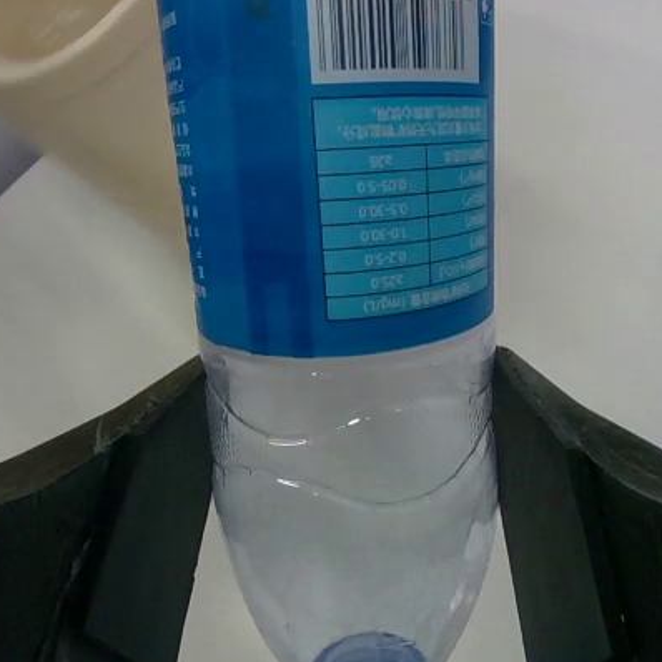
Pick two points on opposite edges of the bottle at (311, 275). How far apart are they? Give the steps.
True size ≈ 5.4 cm
Endpoints: (194, 276), (490, 275)
Apparent size = sqrt((490 - 194)^2 + (276 - 275)^2) = 296 px
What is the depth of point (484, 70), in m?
0.115
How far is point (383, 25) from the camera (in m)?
0.101
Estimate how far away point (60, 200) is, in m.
0.602
